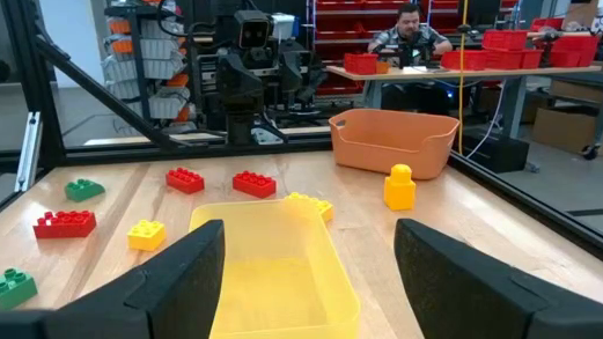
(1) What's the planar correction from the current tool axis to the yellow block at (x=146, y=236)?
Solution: left by 15.3 cm, down by 16.2 cm
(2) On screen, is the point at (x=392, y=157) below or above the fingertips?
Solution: above
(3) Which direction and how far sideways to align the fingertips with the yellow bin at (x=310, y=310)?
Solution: right by 2.3 cm
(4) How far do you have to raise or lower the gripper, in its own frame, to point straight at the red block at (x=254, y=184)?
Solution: down by 15.9 cm
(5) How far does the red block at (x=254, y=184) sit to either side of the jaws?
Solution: left by 3.8 cm
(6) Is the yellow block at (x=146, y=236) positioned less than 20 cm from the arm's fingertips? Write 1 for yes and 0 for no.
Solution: 0
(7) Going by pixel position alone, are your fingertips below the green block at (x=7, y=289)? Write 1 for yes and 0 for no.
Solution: 0
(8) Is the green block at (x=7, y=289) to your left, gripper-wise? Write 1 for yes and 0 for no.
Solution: 1
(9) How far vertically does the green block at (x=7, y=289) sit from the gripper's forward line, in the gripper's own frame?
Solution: down by 16.5 cm
